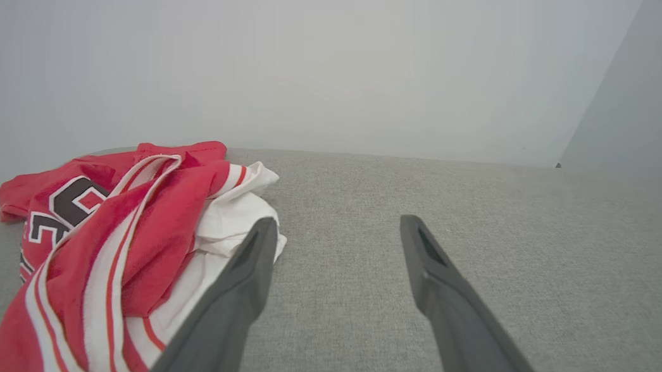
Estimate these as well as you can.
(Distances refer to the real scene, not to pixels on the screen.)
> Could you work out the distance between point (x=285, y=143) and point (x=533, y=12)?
~48.9 cm
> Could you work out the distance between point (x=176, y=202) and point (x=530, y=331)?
~25.5 cm
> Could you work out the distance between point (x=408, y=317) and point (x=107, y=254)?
~19.4 cm
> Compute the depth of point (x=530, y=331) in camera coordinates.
~21.0 cm
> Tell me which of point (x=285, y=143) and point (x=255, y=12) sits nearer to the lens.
Point (x=255, y=12)
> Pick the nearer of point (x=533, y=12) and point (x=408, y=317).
Point (x=408, y=317)
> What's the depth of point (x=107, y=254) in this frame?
~18.9 cm
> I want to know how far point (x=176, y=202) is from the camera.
~20.7 cm
